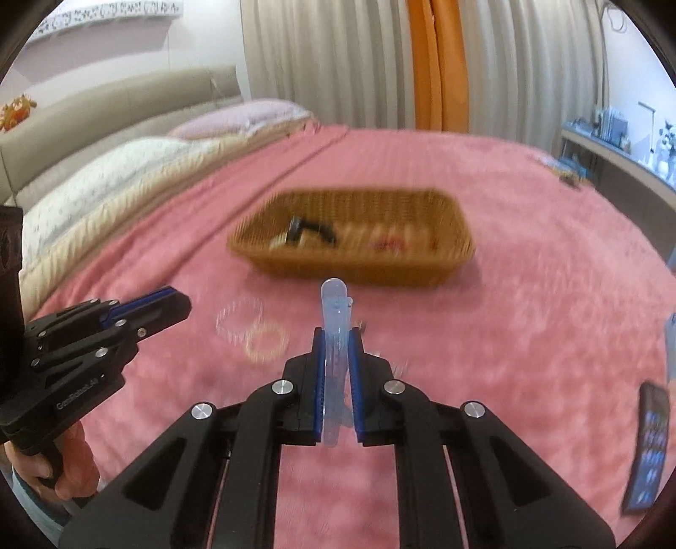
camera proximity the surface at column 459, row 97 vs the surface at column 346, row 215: The surface at column 346, row 215
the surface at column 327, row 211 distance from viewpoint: 16.3 in
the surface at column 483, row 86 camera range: 52.3 in
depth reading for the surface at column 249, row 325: 10.7 in
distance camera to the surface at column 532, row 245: 12.9 in
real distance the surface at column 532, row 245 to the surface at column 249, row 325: 16.7 in
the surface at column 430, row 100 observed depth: 60.5 in
